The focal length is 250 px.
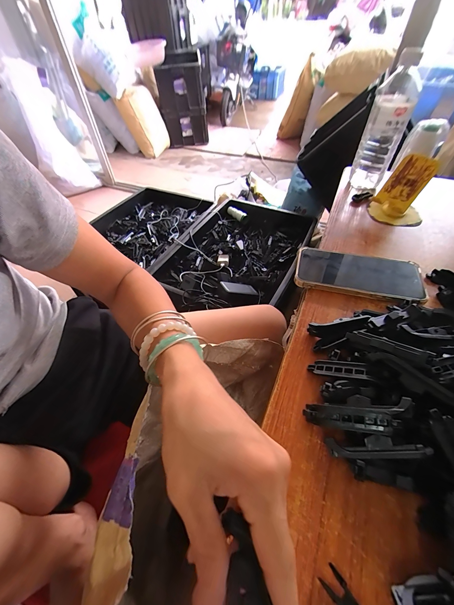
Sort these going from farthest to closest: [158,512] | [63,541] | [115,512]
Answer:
[158,512] → [63,541] → [115,512]

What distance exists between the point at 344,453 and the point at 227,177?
6.891 feet

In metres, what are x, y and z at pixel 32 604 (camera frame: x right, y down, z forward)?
(-0.226, 0.352, 0.288)

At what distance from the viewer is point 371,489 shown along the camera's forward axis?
0.203 m

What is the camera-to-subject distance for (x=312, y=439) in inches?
9.04

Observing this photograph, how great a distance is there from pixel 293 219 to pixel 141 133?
1968mm

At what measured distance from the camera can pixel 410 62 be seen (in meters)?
0.425

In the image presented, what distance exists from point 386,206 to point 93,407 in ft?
1.966

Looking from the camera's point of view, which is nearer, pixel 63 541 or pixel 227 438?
pixel 227 438

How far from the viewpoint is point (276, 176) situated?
6.492 feet

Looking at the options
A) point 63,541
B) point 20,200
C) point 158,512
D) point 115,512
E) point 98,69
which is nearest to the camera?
point 20,200

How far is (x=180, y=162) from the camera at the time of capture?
7.445 ft

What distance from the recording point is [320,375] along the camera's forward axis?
0.258 metres

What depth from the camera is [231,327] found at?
17.88 inches

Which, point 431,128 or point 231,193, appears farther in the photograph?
point 231,193

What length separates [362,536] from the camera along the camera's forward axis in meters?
0.186

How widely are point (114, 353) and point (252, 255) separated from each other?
666 millimetres

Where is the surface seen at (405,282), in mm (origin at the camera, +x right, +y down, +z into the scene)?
(244, -27, 339)

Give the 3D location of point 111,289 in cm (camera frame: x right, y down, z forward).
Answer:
(-13.0, -1.5, 27.9)

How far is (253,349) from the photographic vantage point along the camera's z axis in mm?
332

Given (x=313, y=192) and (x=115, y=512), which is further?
(x=313, y=192)

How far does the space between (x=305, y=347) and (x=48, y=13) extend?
2.101 m

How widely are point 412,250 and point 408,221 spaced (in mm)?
92
